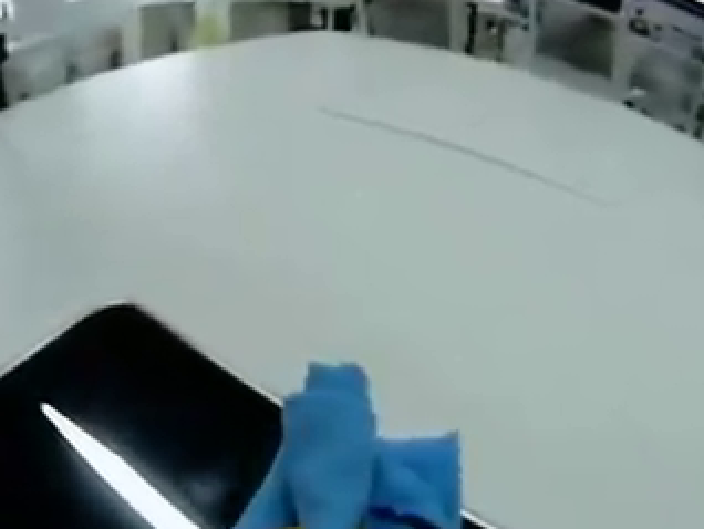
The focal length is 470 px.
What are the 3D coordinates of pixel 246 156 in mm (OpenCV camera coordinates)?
(-82, -88, 362)

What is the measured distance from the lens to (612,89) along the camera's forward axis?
1.674 meters

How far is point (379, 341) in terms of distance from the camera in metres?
0.202

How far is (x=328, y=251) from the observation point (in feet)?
0.844

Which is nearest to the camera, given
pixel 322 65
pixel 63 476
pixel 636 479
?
pixel 63 476

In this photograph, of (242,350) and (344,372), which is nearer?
(344,372)

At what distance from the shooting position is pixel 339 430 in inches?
4.80

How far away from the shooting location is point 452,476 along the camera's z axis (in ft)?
0.415

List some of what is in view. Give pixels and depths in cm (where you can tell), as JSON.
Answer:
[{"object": "blue cleaning cloth", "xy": [346, 448], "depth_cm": 11.8}, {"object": "dark mirror", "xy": [36, 516]}]

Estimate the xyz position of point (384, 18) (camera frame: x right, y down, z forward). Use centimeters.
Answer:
(16.3, -109.6, 187.8)

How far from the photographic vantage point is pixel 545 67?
6.099 feet

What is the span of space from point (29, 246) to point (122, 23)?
498.6cm

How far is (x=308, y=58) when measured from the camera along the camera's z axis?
2.434ft

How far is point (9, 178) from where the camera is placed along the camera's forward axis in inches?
13.08

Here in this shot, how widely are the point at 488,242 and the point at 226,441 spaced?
200 mm

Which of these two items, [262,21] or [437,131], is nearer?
[437,131]

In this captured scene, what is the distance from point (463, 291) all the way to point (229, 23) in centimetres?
389.4

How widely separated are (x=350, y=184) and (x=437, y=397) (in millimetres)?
189
